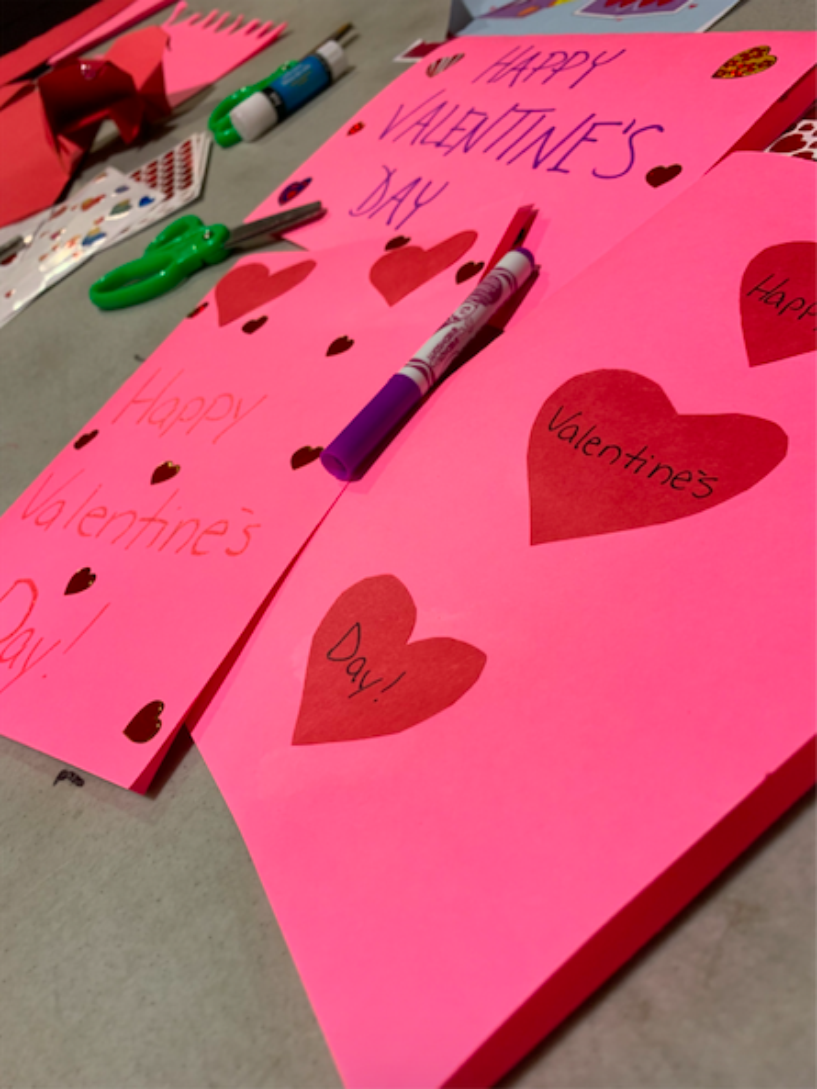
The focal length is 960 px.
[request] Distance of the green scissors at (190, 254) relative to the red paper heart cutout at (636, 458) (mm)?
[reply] 260
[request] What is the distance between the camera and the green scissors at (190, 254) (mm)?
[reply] 446
